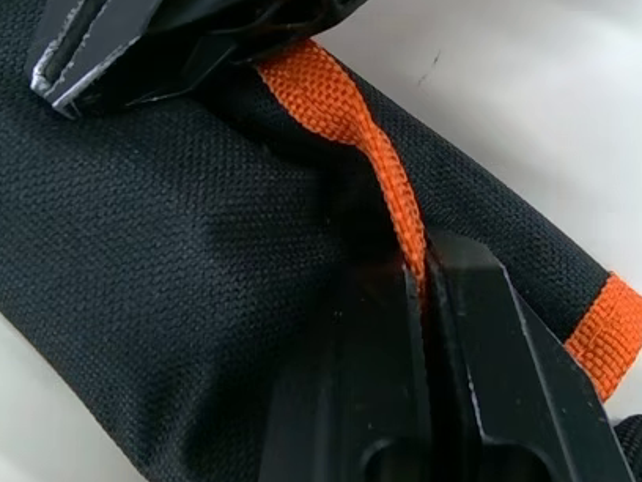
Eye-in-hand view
### how far apart the orange edge strip at column 420, row 257 and the surface at column 310, row 366
In inches, please. Number only.
1.0

### Which of the surface at column 310, row 366 and the surface at column 627, row 148 is at the greater distance from the camera?
surface at column 627, row 148

### The surface at column 321, row 186 and the surface at column 627, row 148: distance? In inches, please. Number only.
2.7

### Find the depth of the orange edge strip at column 420, row 257. In inches, please. Number only.
3.3

### What's the camera depth reading for the surface at column 263, row 320? In inches, please. Number only.
3.5

### Determine whether the surface at column 321, row 186 or the surface at column 413, row 293 is closer to the camera.
surface at column 413, row 293

### Please identify which of the surface at column 457, row 62 and the surface at column 553, row 415 is nearest the camera.
surface at column 553, row 415

